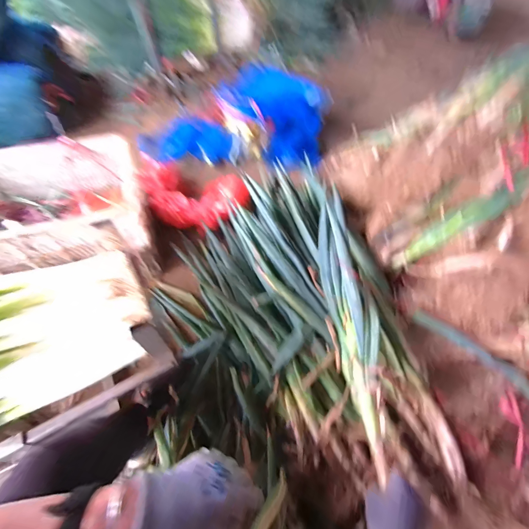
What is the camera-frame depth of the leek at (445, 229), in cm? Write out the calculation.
Edge pixels: (391, 260), (515, 192)
Physical span parallel to the image plane ≈ 36.3 cm
Span in the image = sqrt((515 - 391)^2 + (260 - 192)^2) = 141 px
Focal length ≈ 260 px
Depth = focal length * physical span / span in the image = 260 * 36.3 / 141 = 66.9 cm
